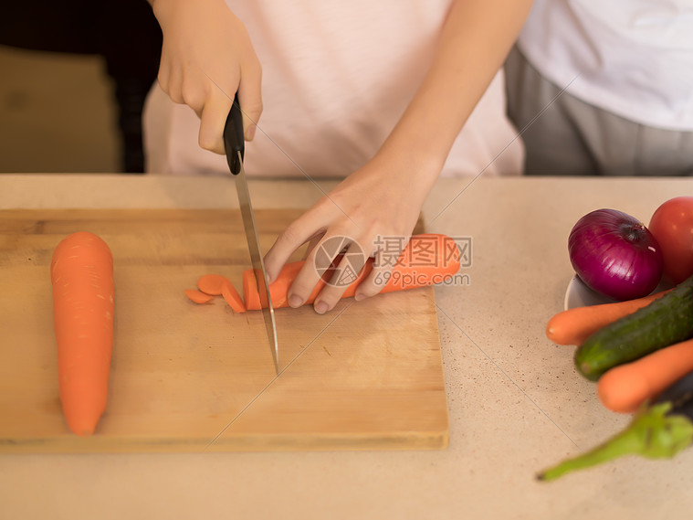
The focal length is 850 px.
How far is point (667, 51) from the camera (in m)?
0.90
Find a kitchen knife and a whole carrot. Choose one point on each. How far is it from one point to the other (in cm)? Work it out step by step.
Kitchen knife: pixel (248, 217), depth ≈ 68.4 cm
Whole carrot: pixel (83, 327), depth ≈ 65.1 cm
Offset across the image ≈ 14.8 cm
Depth offset = 68.4 − 65.1 = 3.3 cm
Straight-line distance = √(offset across the image² + depth offset²) = √(14.8² + 3.3²) = 15.2 cm
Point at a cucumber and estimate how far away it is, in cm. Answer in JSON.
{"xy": [645, 331], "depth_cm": 59.9}
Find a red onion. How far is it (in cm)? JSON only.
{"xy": [615, 254], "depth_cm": 65.4}
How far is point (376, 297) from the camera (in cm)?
72.2
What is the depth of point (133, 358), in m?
0.66
